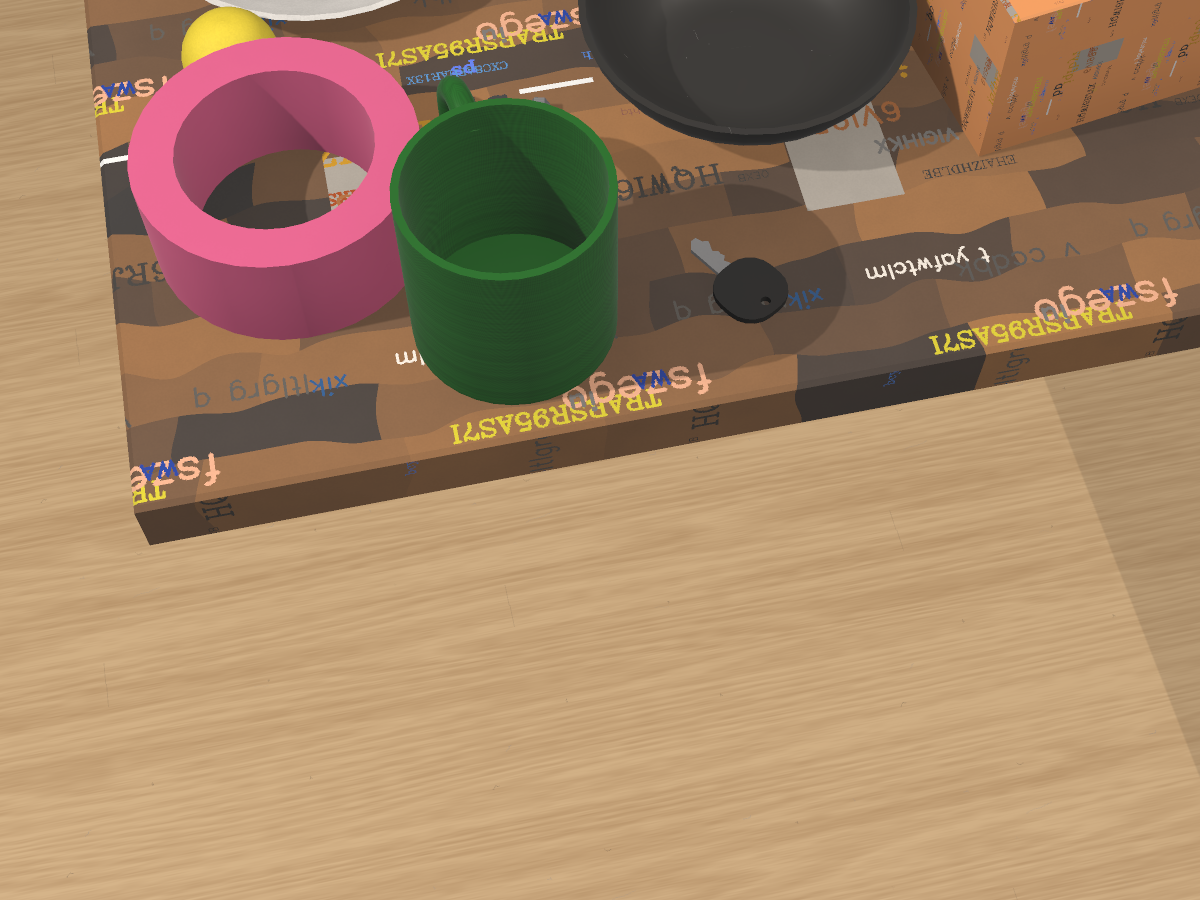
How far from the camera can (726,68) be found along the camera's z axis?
30.25 inches

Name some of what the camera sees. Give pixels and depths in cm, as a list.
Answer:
- mug [507,219]: 71.9 cm

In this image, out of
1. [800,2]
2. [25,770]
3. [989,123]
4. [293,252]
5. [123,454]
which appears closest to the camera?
[293,252]

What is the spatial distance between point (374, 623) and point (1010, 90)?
1034 millimetres

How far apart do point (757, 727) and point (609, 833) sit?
0.521ft

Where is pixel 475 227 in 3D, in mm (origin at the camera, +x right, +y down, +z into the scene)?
(-49, -87, 718)

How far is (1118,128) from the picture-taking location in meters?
0.756

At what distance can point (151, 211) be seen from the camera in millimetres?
679

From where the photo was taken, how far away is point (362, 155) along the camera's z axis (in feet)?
2.425

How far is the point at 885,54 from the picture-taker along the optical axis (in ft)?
2.456

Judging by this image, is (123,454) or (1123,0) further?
(123,454)

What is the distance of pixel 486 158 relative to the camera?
68.4 cm

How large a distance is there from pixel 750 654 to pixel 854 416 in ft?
0.875

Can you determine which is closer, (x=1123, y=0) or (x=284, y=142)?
(x=1123, y=0)

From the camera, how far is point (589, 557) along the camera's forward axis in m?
1.671

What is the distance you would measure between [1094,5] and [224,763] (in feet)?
3.643

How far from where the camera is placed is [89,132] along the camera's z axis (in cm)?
191.9

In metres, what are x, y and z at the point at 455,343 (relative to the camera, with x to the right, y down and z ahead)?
(-0.052, -0.038, 0.665)
